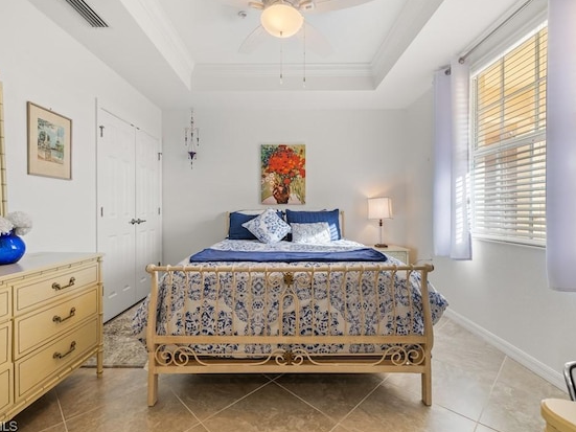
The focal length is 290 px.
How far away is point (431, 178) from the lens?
3384 millimetres

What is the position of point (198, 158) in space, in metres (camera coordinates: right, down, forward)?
(-1.25, -0.79, 4.03)

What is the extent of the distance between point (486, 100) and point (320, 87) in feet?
5.42

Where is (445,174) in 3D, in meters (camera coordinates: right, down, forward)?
(1.49, -0.39, 2.83)

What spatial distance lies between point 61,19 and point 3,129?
38.4 inches

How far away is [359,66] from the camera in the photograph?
3367 mm

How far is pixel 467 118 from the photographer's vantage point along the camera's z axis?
8.82 ft

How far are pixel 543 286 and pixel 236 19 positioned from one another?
304 cm

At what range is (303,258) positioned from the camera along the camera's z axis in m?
1.96

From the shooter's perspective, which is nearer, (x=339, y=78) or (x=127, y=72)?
(x=127, y=72)

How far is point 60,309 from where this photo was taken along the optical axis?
5.06 ft

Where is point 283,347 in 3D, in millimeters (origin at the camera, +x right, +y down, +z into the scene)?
(-26, 738, 1647)

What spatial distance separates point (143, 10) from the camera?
218 cm

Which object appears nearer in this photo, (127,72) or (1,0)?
(1,0)

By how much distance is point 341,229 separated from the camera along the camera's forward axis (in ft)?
12.9

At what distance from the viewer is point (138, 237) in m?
3.41

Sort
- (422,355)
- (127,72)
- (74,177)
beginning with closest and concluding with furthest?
1. (422,355)
2. (74,177)
3. (127,72)

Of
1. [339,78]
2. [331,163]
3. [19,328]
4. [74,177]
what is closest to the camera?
[19,328]

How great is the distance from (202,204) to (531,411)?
12.1 feet

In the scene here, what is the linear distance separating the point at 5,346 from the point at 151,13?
238 centimetres

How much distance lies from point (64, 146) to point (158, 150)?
169 cm

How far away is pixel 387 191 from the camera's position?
4.07m

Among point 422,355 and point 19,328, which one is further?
point 422,355
